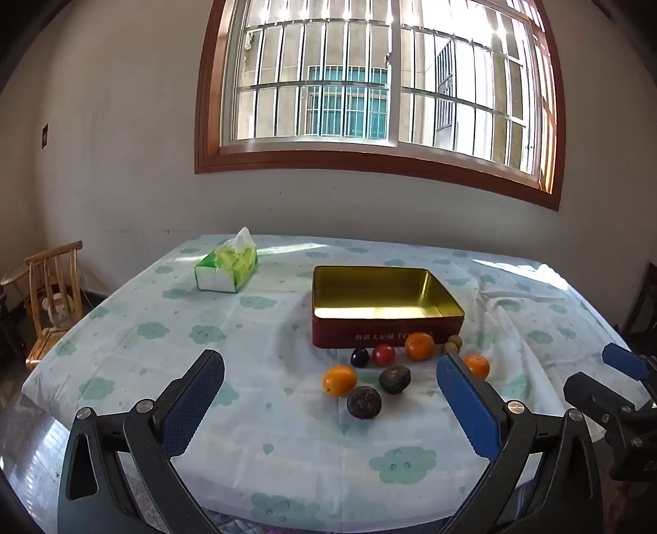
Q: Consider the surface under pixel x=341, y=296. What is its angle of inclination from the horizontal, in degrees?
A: 2°
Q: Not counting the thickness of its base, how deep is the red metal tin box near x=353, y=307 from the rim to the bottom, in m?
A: 0.044 m
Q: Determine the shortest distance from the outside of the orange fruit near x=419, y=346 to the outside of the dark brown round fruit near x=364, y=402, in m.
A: 0.097 m
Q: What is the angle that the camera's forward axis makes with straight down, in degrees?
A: 67°
